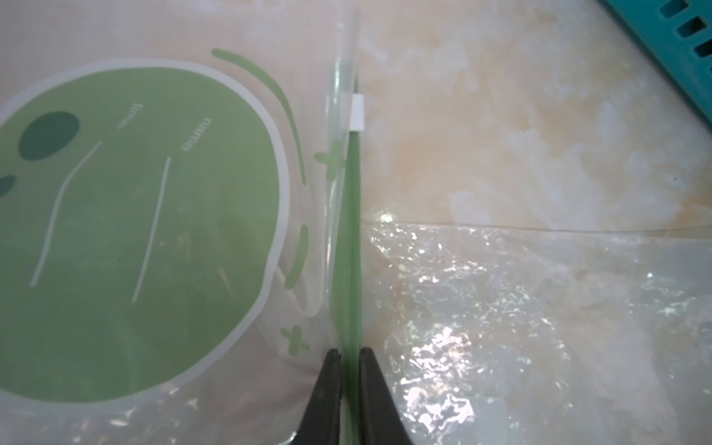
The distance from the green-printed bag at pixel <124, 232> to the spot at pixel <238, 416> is 0.075 m.
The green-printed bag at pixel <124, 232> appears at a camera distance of 0.093 m.
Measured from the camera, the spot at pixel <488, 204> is 0.112 m away.
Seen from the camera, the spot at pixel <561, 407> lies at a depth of 0.108 m.
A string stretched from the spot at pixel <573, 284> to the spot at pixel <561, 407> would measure 0.047 m.
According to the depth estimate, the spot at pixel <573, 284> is 0.113 m from the camera.
